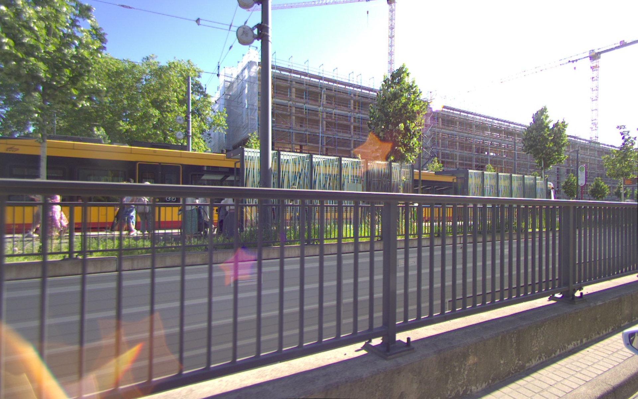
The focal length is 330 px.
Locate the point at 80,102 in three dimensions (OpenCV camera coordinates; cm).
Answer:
(-546, -217, 741)

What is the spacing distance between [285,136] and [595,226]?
5208 cm

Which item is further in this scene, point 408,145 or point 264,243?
point 408,145

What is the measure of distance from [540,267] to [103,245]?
26.8ft

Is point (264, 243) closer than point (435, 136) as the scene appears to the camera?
Yes

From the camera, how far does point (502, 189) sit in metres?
17.0

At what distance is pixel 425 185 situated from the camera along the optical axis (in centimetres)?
2275

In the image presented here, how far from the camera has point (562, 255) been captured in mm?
3406

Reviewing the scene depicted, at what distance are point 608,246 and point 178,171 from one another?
41.4 feet

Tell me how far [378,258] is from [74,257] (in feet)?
23.2

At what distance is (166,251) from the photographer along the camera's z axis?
751cm

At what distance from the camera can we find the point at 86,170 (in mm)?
13115

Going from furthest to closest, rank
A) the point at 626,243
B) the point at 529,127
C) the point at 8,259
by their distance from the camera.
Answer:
the point at 529,127
the point at 8,259
the point at 626,243

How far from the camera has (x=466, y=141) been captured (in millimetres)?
68591

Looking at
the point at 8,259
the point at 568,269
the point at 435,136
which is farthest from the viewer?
the point at 435,136

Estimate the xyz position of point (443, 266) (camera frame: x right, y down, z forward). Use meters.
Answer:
(4.01, 2.04, 10.74)

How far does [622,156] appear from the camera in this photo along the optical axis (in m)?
21.8

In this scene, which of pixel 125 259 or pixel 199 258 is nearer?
pixel 125 259

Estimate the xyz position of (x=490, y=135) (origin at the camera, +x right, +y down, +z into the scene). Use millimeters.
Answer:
(37602, -14119, 72599)

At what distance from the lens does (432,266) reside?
10483 millimetres

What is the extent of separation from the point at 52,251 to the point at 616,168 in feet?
97.4

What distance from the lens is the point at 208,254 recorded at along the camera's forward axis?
701 cm

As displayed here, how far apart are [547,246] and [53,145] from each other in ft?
44.3
